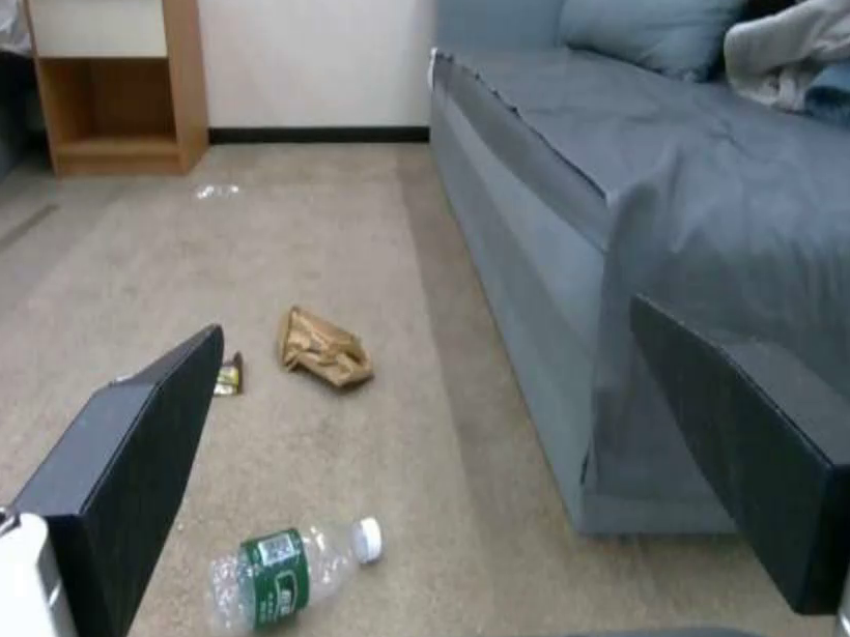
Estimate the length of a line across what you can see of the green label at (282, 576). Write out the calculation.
True size ≈ 4.8 cm
Opposite edges: (254, 581), (307, 573)
Size in the image = √((307 − 254)² + (581 − 573)²) = 54 px
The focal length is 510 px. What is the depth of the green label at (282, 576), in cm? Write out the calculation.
Distance = focal length × true size / size in the image = 510 × 4.8 / 54 = 45.3 cm
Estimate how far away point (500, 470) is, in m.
0.660
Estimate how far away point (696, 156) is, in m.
0.538
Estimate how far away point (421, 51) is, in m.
1.831
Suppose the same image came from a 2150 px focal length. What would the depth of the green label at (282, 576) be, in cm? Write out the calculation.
Distance = focal length × true size / size in the image = 2150 × 4.8 / 54 = 191.1 cm
